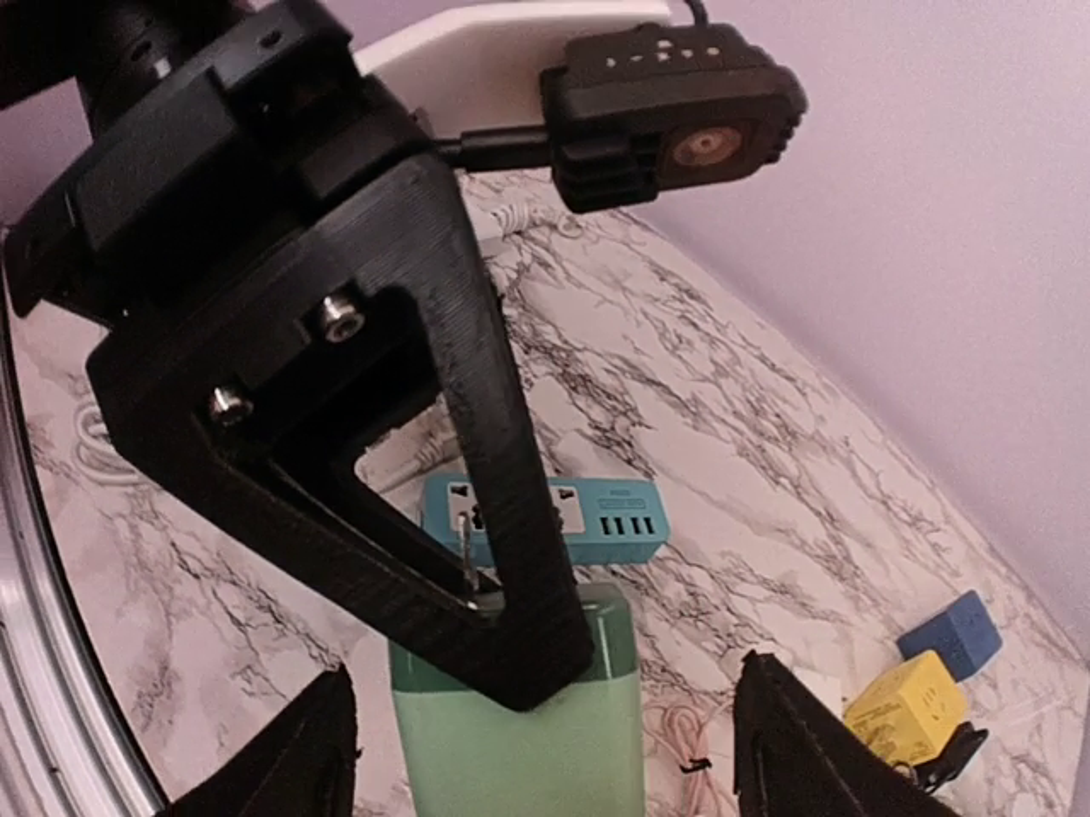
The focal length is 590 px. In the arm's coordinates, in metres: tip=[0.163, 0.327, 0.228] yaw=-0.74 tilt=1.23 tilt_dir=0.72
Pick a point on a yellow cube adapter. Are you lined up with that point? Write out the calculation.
Yellow cube adapter: at (906, 715)
Where the gripper would land if it went straight down: (538, 702)
Gap right in the image ~ 0.303 m
Gap up in the image ~ 0.025 m (measured parallel to the ground, though from here the point appears below the landing spot)
Image right, in the arm's axes = (cos(yaw), sin(yaw)) = (cos(-0.74), sin(-0.74)) = (0.738, -0.674)
Image up, in the arm's axes = (-sin(yaw), cos(yaw)) = (0.674, 0.738)
Move = gap right * image right + gap up * image up = 0.303 * (0.738, -0.674) + 0.025 * (0.674, 0.738) = (0.240, -0.186) m
Target = tip + move = (0.163, 0.327) + (0.240, -0.186) = (0.403, 0.141) m
Length of the move = sqrt(0.240**2 + (-0.186)**2) = 0.304 m
Lined up (within 0.02 m)? 0.304 >= 0.02, so no
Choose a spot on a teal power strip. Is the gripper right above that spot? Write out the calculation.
Teal power strip: at (615, 523)
Where the gripper would land if it went straight down: (538, 702)
Gap right in the image ~ 0.113 m
Gap up in the image ~ 0.173 m
Image right, in the arm's axes = (cos(yaw), sin(yaw)) = (cos(-0.74), sin(-0.74)) = (0.738, -0.674)
Image up, in the arm's axes = (-sin(yaw), cos(yaw)) = (0.674, 0.738)
Move = gap right * image right + gap up * image up = 0.113 * (0.738, -0.674) + 0.173 * (0.674, 0.738) = (0.200, 0.052) m
Target = tip + move = (0.163, 0.327) + (0.200, 0.052) = (0.363, 0.379) m
Length of the move = sqrt(0.200**2 + 0.052**2) = 0.207 m
Lined up (within 0.02 m)? 0.207 >= 0.02, so no
